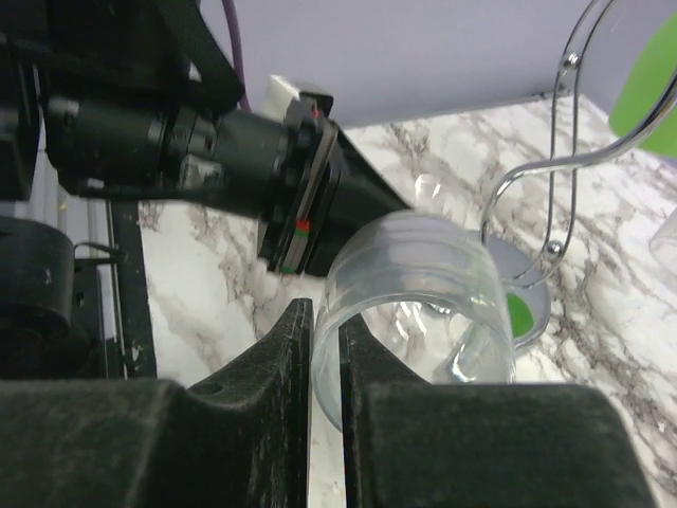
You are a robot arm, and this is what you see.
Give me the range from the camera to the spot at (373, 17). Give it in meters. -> 0.514
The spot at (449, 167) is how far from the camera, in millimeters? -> 544
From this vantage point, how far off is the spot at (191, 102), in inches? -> 7.3
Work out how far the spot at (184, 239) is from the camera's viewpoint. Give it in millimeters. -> 439
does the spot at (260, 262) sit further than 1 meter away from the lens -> No
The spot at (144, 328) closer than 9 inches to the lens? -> No
